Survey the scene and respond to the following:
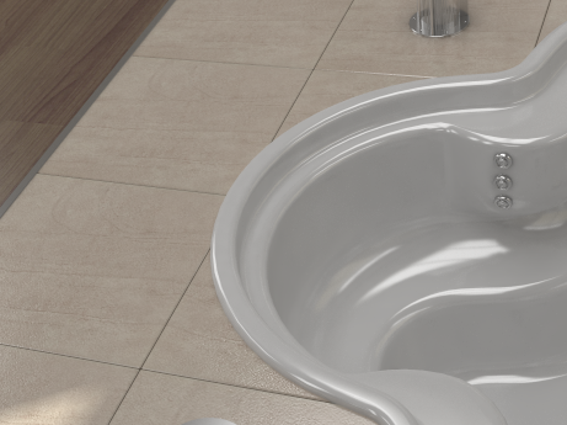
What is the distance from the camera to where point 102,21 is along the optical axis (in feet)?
9.75

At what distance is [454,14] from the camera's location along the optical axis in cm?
269

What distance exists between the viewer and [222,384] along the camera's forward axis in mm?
1874

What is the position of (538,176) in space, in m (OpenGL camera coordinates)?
(0.57, 0.08, -2.44)

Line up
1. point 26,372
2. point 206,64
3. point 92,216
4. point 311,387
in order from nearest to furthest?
point 311,387, point 26,372, point 92,216, point 206,64

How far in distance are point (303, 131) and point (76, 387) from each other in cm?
81

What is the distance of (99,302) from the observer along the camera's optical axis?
2.08 meters

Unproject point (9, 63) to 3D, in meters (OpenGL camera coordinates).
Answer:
(-0.71, 0.39, -2.86)

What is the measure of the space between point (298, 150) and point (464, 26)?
60 centimetres

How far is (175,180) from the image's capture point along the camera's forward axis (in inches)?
93.0

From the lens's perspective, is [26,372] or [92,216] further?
[92,216]

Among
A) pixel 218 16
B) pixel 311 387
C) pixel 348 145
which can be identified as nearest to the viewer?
pixel 311 387

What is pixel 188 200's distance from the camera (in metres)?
2.30

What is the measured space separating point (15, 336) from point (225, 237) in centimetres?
45

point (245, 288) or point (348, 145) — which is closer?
point (245, 288)

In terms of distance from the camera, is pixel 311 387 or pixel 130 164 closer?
pixel 311 387

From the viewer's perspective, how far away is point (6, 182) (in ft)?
7.99

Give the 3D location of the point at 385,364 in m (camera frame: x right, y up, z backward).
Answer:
(0.23, -0.34, -2.46)

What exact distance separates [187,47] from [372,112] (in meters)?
0.58

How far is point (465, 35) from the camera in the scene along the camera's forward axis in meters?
2.68

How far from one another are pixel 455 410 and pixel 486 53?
1064 mm

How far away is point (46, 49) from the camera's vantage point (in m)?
2.89

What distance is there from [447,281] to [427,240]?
0.39ft
